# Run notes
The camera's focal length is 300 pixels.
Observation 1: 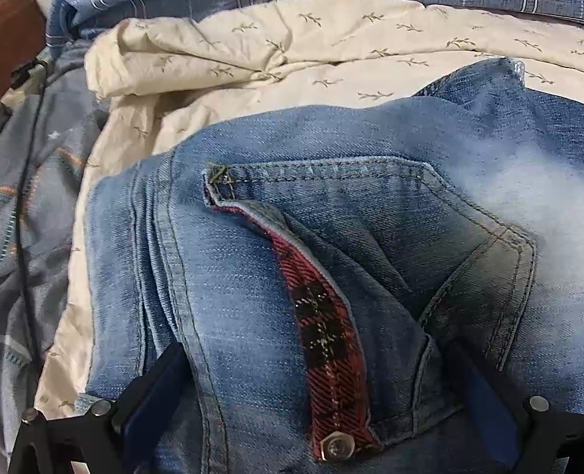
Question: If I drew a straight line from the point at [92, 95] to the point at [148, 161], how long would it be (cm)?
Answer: The Euclidean distance from the point at [92, 95] to the point at [148, 161] measures 16.1 cm.

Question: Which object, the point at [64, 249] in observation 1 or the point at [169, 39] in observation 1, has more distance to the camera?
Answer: Looking at the point at [64, 249] in observation 1 and the point at [169, 39] in observation 1, the one further back is the point at [169, 39] in observation 1.

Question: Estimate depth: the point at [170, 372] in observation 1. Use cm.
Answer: In camera coordinates, the point at [170, 372] in observation 1 has a depth of 7.7 cm.

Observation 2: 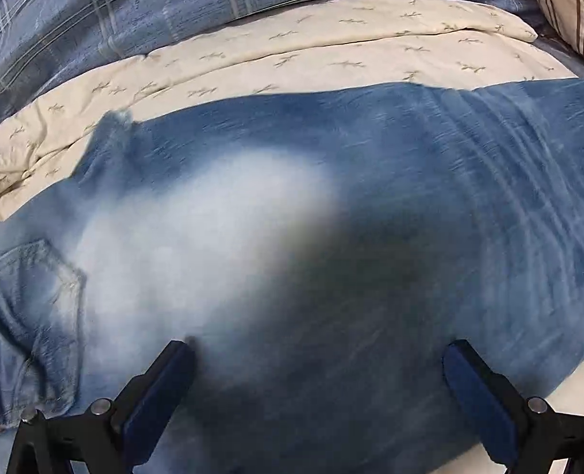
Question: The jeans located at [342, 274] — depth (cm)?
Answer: The jeans located at [342, 274] are at a depth of 11.2 cm.

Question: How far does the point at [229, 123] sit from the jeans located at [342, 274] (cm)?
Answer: A straight line from the jeans located at [342, 274] to the point at [229, 123] would be 10.4 cm long.

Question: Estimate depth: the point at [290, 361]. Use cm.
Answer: Measured from the camera, the point at [290, 361] is 10.2 cm away.

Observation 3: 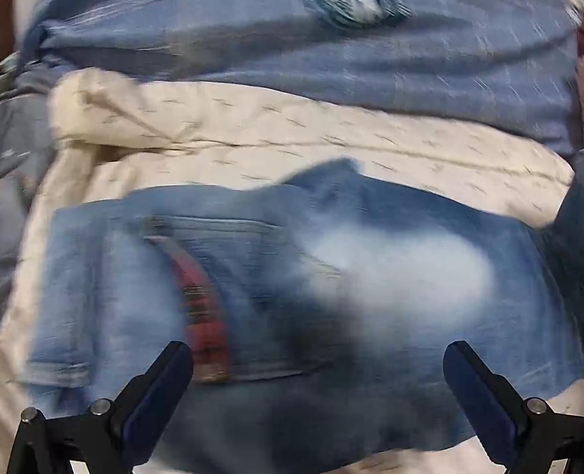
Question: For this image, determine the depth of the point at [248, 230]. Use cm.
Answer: The depth at the point at [248, 230] is 20.2 cm.

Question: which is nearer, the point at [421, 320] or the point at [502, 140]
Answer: Between the point at [502, 140] and the point at [421, 320], the nearer to the camera turns out to be the point at [421, 320].

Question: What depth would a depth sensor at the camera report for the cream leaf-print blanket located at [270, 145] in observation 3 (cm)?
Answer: Measured from the camera, the cream leaf-print blanket located at [270, 145] in observation 3 is 34.1 cm away.

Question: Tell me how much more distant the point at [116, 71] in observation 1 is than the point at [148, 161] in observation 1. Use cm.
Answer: Along the viewing axis, the point at [116, 71] in observation 1 lies beyond the point at [148, 161] in observation 1 by 5.3 cm.

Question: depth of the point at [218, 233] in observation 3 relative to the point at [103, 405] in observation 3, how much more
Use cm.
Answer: Measured from the camera, the point at [218, 233] in observation 3 sits behind the point at [103, 405] in observation 3 by 12.9 cm.

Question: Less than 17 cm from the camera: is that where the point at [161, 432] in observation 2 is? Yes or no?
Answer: yes

